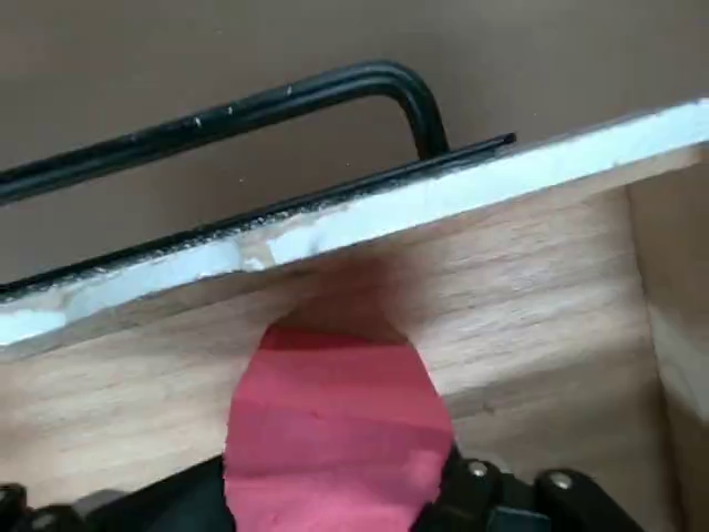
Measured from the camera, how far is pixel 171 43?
24.9cm

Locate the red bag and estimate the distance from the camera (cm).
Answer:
(338, 438), 11.1 cm

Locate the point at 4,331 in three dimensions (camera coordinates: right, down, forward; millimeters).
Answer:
(-77, 14, 94)

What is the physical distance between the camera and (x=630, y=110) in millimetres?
272

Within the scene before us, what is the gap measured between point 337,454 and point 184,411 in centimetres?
9.4

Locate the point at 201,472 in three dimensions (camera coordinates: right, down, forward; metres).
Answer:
(-0.041, 0.054, 0.112)

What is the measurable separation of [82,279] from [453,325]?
0.420ft

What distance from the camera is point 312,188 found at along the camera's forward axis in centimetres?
27.2

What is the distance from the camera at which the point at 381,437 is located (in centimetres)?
11.3

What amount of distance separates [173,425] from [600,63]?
0.311 meters

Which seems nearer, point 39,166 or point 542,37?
point 39,166

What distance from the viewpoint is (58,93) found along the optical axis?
0.824 ft

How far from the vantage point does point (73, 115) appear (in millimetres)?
254

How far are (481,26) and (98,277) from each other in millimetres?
253

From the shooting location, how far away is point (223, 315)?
0.555 feet

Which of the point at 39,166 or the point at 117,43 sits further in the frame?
the point at 117,43

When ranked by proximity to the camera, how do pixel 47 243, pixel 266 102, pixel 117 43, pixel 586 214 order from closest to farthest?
pixel 266 102 → pixel 586 214 → pixel 117 43 → pixel 47 243

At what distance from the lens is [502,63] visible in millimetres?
261
